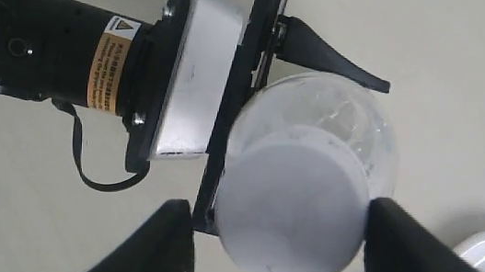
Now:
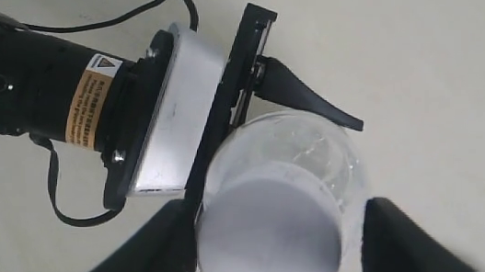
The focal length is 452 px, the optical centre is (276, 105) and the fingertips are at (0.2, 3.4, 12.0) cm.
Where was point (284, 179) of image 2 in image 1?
[307, 144]
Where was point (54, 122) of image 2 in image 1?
[75, 87]
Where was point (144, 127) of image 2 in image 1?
[162, 90]
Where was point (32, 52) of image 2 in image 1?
[50, 15]
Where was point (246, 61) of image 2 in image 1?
[266, 21]
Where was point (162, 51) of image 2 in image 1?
[178, 8]
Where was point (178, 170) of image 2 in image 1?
[198, 133]
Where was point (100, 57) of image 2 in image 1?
[118, 19]
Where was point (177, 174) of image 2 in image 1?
[198, 137]
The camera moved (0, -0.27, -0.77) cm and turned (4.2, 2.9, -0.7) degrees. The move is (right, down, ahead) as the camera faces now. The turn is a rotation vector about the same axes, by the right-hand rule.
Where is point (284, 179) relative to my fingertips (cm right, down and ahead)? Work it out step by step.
Match in image 1: (307, 144)
Lens distortion: small
Corrected for the turn = (307, 144) rotated by (-4.2, -2.9, 0.7) degrees = (284, 178)
Shift in y = 178 − 179 = -1 px, too small to triangulate
Estimated depth ≈ 12.5 cm
Right of the camera = (x − centre x) × depth ÷ focal length = (284 − 276) × 12.5 ÷ 452 = 0.2 cm
Down from the camera = (y − centre y) × depth ÷ focal length = (179 − 105) × 12.5 ÷ 452 = 2.0 cm
From the fingertips = (right, down, depth) − fingertips = (0.2, 2.0, 12.5) − (0.2, 3.4, 12.0) = (0.0, -1.4, 0.5) cm
Between the fingers? maybe
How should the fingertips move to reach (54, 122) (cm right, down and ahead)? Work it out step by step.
Match in image 1: (75, 87)
Lens distortion: small
Corrected for the turn = (75, 87) rotated by (-4.2, -2.9, 0.7) degrees = (47, 117)
Shift in x = 47 − 54 = -7 px, too small to triangulate
Estimated depth ≈ 24.1 cm
Right of the camera = (x − centre x) × depth ÷ focal length = (54 − 276) × 24.1 ÷ 452 = -11.8 cm
Down from the camera = (y − centre y) × depth ÷ focal length = (122 − 105) × 24.1 ÷ 452 = 0.9 cm
From the fingertips = (right, down, depth) − fingertips = (-11.8, 0.9, 24.1) − (0.2, 3.4, 12.0) = (-12.0, -2.5, 12.1) cm
Between the fingers? no
